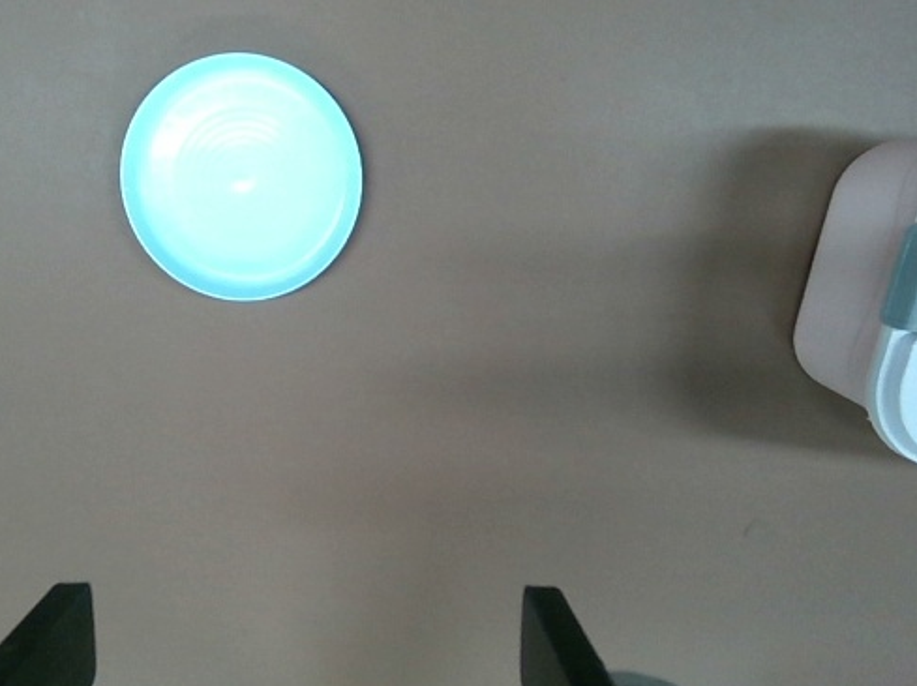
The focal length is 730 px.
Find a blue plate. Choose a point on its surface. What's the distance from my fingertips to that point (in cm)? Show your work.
Where the fingertips would meet: pixel (307, 627), depth ~ 16.4 cm
Blue plate: pixel (240, 152), depth ~ 56.7 cm
Forward = object depth - fingertip depth = 56.7 - 16.4 = 40.3 cm
Right of the fingertips ~ -7.7 cm
Down from the fingertips ~ -21.8 cm
Straight-line distance = sqrt(forward**2 + right**2 + down**2) = sqrt(40.3**2 + (-7.7)**2 + (-21.8)**2) = 46.5 cm
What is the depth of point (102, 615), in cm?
66.6
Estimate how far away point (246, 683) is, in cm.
67.9
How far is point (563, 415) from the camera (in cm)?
61.7
